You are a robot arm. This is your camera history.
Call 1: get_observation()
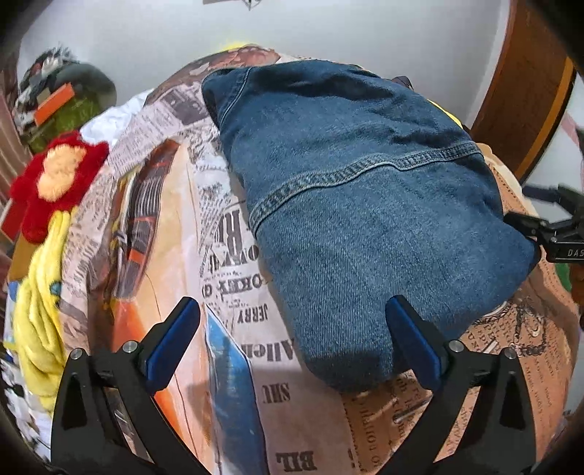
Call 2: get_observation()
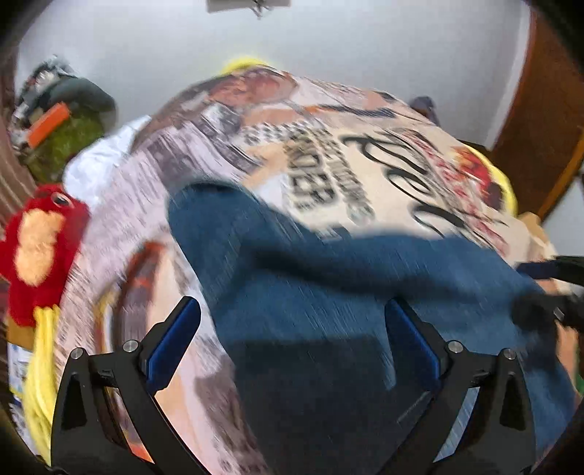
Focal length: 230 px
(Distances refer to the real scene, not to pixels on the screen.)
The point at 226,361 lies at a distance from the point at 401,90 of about one hundred sixty-one centimetres.
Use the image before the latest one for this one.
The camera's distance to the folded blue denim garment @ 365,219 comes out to twelve centimetres.
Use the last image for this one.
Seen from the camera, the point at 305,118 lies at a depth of thirty-seven centimetres.
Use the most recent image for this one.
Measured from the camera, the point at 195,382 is sixteen centimetres away.
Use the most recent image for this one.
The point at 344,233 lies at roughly twenty centimetres from the camera.
